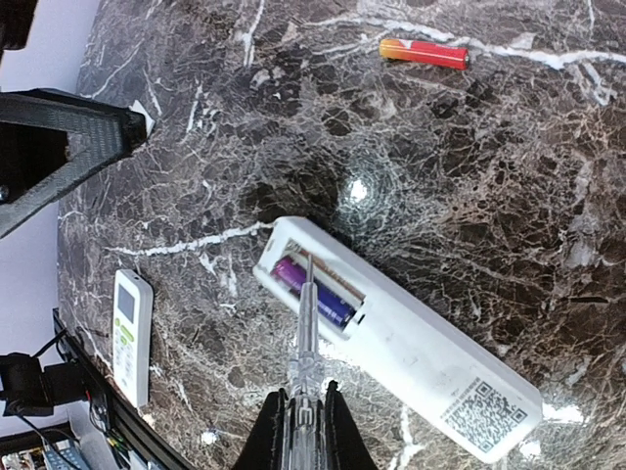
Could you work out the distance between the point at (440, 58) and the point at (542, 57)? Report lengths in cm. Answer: 4.8 cm or so.
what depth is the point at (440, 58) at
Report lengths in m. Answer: Depth: 0.129 m.
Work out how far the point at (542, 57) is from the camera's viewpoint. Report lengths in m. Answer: 0.107 m or so.
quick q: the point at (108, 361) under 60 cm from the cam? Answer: yep
